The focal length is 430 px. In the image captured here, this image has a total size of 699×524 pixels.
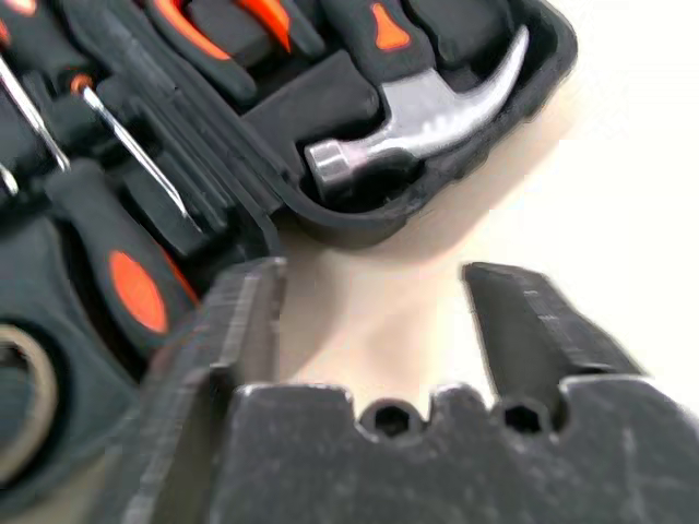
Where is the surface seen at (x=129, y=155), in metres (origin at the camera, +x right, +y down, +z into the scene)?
(-0.086, -0.041, 0.172)

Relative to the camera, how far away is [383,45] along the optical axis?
18.6 centimetres

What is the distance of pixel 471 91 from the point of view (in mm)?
188

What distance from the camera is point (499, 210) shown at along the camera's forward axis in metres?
0.175

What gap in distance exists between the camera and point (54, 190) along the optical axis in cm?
15.4

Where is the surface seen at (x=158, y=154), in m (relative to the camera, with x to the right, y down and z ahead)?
(-0.073, -0.041, 0.169)

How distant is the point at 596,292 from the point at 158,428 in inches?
6.32

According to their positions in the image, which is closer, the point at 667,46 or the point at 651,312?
the point at 651,312

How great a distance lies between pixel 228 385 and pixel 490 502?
0.043 m

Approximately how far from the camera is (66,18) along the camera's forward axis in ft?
0.633

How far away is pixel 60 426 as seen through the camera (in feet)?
0.437

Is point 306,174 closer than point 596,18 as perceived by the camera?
Yes

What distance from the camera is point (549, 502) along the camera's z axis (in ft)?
0.153

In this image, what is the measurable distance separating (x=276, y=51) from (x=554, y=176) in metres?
0.132

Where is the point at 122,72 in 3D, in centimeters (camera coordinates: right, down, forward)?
(-9.2, -7.8, 17.9)

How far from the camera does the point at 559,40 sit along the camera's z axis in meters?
0.193

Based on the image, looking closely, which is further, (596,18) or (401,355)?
(596,18)

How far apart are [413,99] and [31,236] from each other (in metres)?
0.154

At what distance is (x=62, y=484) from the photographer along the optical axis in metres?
0.133

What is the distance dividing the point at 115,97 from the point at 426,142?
0.424 ft

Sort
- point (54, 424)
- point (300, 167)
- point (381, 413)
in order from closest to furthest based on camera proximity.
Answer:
1. point (381, 413)
2. point (54, 424)
3. point (300, 167)

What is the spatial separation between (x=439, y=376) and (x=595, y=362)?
0.297 ft

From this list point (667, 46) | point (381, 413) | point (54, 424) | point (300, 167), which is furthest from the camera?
point (667, 46)
